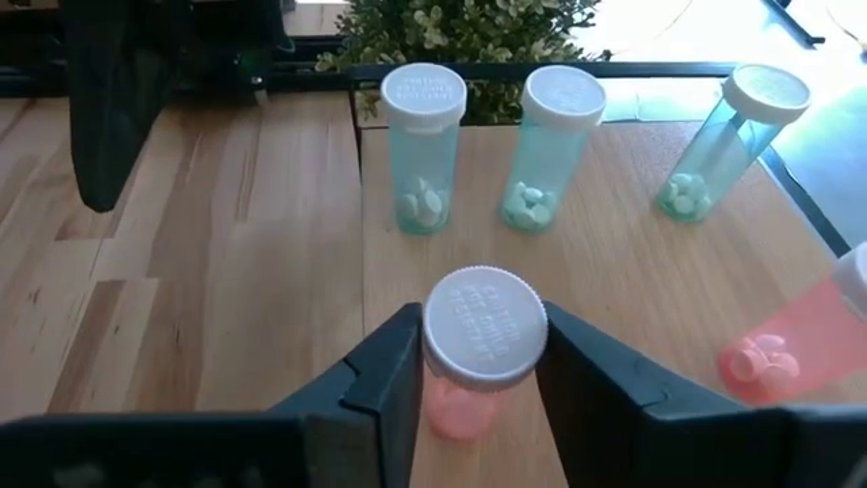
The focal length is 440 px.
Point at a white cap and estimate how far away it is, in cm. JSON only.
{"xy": [485, 317], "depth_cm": 9.3}
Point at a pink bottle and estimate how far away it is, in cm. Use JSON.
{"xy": [802, 350], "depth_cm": 12.8}
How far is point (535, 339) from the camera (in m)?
0.091
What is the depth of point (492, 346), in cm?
9.0
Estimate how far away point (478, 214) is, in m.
0.184
